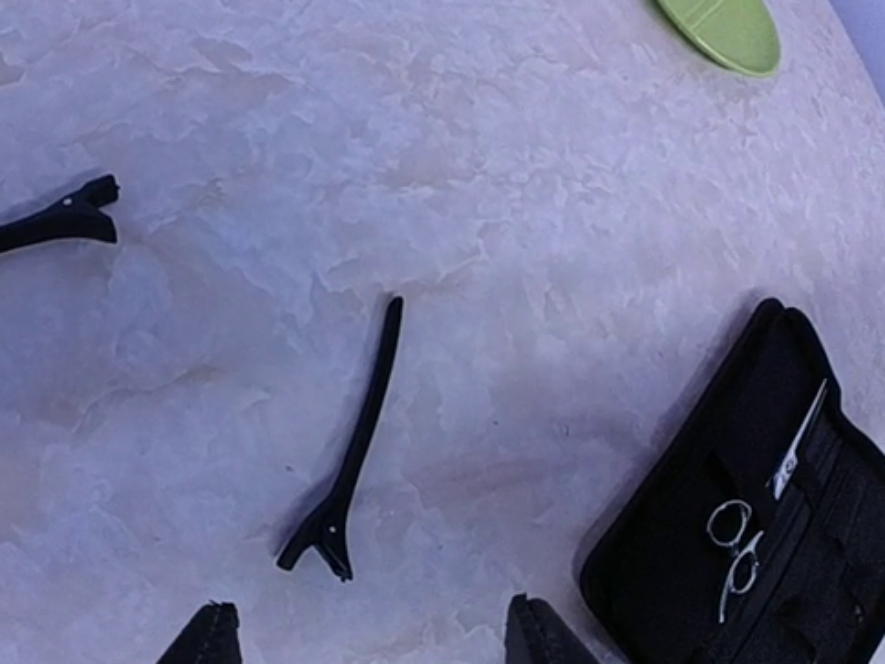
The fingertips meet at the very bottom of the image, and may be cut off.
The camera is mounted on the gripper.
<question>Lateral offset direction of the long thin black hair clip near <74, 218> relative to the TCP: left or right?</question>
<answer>Left.</answer>
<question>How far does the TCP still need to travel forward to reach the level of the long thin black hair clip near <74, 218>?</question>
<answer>Roughly 0.152 m.</answer>
